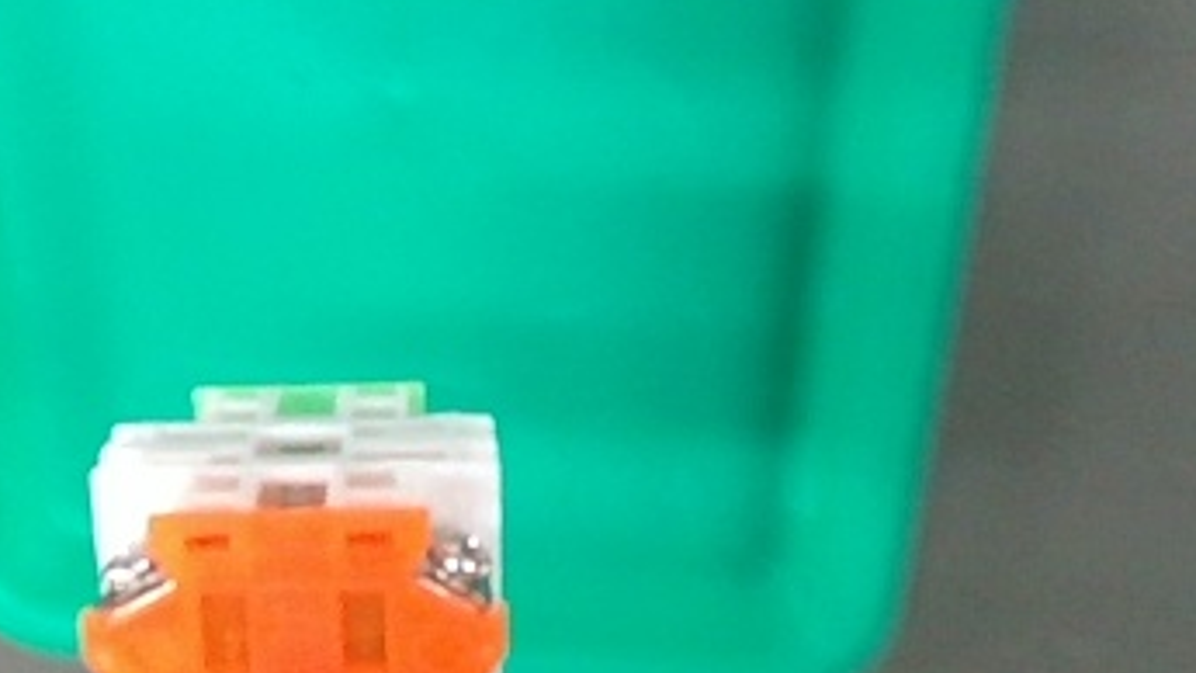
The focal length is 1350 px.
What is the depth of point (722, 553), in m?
0.375
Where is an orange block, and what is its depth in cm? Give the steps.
Position in the image: (292, 612)
Edges: (84, 615), (500, 606)
Size in pixels = sqrt((500 - 84)^2 + (615 - 606)^2) = 416 px
True size: about 3.6 cm
Depth = focal length * true size / size in pixels = 1350 * 3.6 / 416 = 11.7 cm
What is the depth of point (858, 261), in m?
0.321
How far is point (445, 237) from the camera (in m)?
0.346
